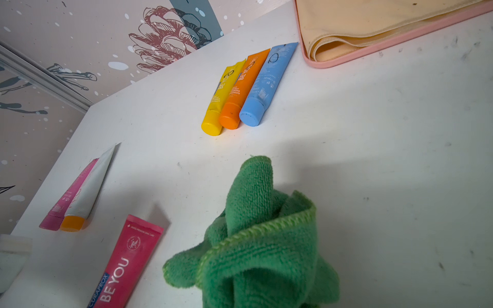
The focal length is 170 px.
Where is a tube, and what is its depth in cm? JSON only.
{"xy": [125, 261], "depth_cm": 17.9}
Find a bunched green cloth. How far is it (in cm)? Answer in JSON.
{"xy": [261, 239], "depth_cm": 6.0}
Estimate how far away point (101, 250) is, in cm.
24.3
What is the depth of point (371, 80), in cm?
16.0
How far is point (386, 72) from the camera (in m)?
0.16
